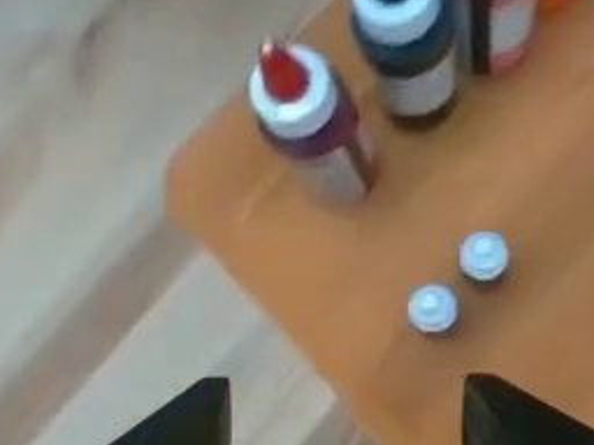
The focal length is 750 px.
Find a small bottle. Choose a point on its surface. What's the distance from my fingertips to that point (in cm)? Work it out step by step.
Where the fingertips would meet: at (353, 414), depth ≈ 11.0 cm
Small bottle: at (400, 19), depth ≈ 24.2 cm
Ahead = object depth − fingertip depth = 24.2 − 11.0 = 13.2 cm
Right of the fingertips ≈ 2.8 cm
Down from the fingertips ≈ -10.4 cm
Straight-line distance = √(ahead² + right² + down²) = √(13.2² + 2.8² + (-10.4)²) = 17.0 cm
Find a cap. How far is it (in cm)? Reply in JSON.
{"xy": [430, 307], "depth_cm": 28.0}
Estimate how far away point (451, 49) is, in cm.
27.2
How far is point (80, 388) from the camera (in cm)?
36.4
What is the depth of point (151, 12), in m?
0.39
